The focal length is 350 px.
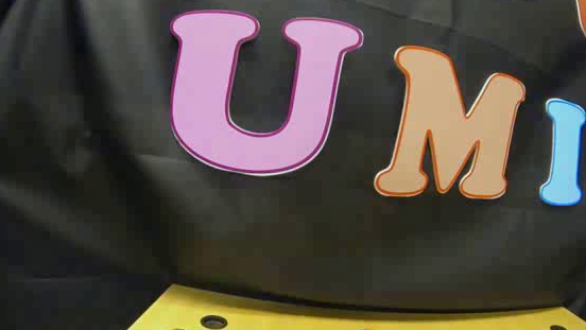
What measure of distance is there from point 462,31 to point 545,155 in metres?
0.419

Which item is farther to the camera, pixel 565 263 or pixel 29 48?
pixel 565 263

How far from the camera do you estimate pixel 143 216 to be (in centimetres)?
69.6

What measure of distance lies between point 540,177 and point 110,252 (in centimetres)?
107.3

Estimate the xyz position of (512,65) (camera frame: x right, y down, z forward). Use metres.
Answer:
(0.525, -0.279, 0.659)

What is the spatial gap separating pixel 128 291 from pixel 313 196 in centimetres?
49.3

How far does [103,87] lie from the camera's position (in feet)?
2.005

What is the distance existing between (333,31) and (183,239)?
0.594 m

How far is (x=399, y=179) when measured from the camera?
2.249 ft

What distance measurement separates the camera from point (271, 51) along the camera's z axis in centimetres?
64.0

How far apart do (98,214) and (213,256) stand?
27.8 centimetres

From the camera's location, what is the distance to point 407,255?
28.05 inches

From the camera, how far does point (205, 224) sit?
683 mm

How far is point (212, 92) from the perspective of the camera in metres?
0.645

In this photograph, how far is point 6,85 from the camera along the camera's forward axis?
1.711 feet

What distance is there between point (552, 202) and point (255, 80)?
2.687ft

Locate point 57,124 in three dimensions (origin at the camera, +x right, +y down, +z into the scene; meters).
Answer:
(-0.489, -0.105, 0.584)

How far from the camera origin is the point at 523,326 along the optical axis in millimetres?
658

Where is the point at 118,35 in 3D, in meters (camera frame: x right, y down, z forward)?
(-0.361, -0.315, 0.598)
